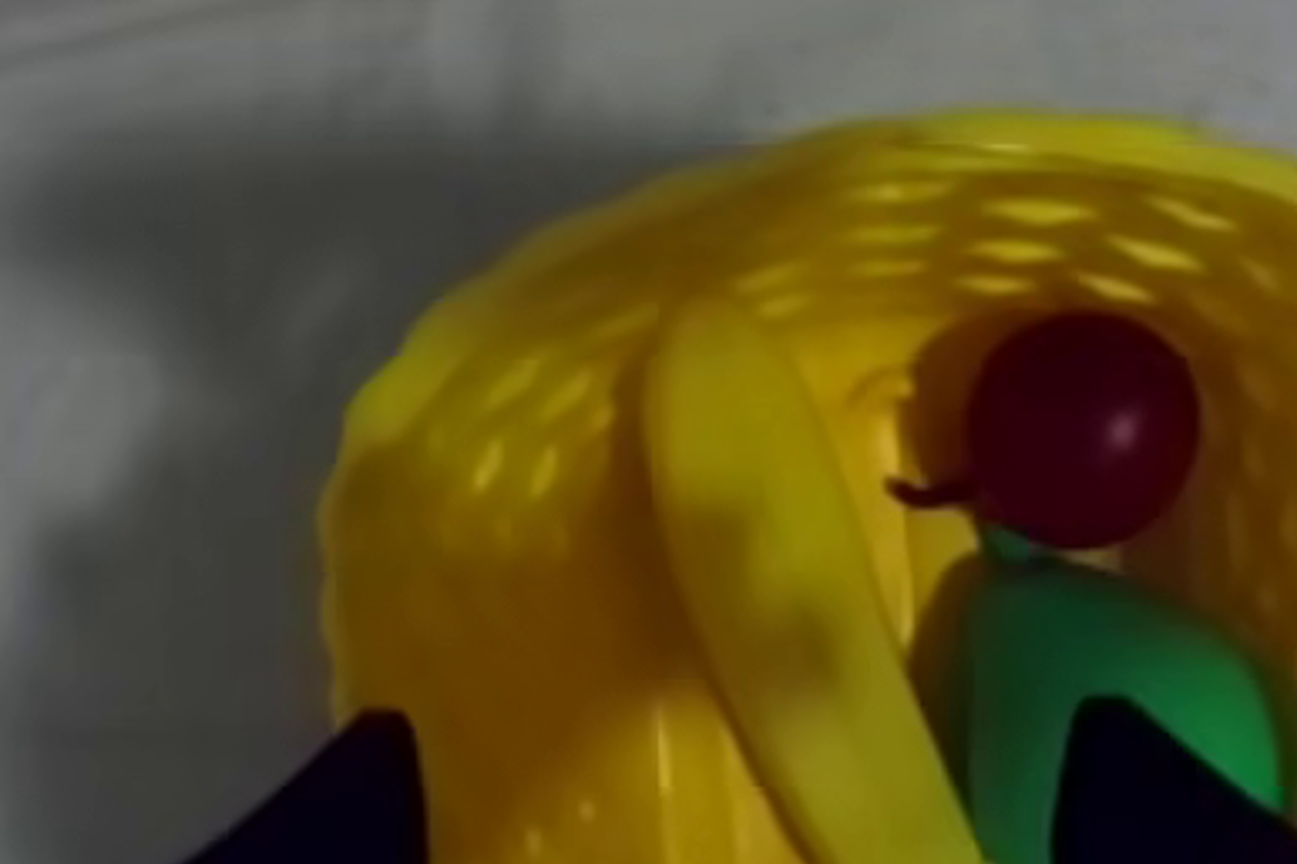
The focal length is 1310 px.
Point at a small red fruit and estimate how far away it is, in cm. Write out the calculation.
Location: (1083, 425)
Opposite edges: (1027, 532), (1095, 310)
Apparent size = √((1095 − 1027)² + (532 − 310)²) = 232 px
Physical size ≈ 5.0 cm
Depth = focal length × physical size ÷ apparent size = 1310 × 5.0 ÷ 232 = 28.2 cm
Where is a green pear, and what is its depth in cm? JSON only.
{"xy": [1110, 637], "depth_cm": 25.4}
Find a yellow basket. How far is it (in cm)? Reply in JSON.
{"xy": [492, 586], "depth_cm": 23.3}
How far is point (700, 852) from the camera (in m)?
0.285
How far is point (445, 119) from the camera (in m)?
0.330
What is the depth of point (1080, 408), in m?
0.265
